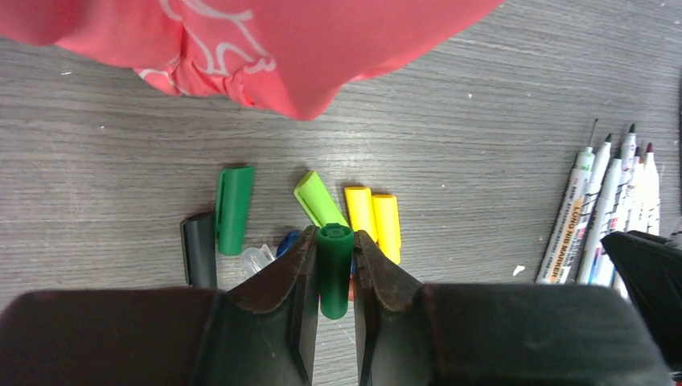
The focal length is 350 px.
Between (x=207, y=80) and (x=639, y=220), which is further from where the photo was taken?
(x=639, y=220)

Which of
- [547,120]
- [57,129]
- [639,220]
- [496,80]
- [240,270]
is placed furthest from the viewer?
[639,220]

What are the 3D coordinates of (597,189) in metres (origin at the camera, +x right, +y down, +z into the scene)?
(0.179, -0.004, 0.240)

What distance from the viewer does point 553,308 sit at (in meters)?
0.034

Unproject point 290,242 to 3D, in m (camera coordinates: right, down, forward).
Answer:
(-0.025, 0.023, 0.173)

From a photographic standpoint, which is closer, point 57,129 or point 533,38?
point 57,129

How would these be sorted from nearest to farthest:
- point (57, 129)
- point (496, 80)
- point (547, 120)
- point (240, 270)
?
point (57, 129)
point (240, 270)
point (496, 80)
point (547, 120)

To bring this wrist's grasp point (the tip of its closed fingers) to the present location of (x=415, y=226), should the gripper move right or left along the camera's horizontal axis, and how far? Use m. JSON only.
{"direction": "right", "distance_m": 0.046}

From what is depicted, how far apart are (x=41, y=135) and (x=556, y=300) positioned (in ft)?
0.559

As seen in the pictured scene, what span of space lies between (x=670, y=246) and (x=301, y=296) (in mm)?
234

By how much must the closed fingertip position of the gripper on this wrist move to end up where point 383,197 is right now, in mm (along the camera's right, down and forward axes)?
(25, -17, 33)

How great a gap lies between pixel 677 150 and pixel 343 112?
0.287m

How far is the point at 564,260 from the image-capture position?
243 millimetres

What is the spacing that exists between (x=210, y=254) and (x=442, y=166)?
13.2 centimetres

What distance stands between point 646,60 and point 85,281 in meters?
0.358

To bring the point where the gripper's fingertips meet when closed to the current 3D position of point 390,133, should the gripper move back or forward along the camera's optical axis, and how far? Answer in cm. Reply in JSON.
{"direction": "forward", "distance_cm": 3.4}

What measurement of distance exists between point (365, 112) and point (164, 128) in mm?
93

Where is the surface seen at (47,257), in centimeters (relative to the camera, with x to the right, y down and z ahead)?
(-12.1, 2.6, 14.2)

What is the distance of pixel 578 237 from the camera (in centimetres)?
24.6

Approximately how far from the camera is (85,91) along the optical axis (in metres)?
0.133

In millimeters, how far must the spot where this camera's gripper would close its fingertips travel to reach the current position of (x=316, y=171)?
39

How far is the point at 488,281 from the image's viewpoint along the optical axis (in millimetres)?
236

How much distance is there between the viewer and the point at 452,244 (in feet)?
0.710

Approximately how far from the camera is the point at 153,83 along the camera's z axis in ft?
0.452

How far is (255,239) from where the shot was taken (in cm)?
17.1

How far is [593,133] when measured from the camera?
23.4 cm
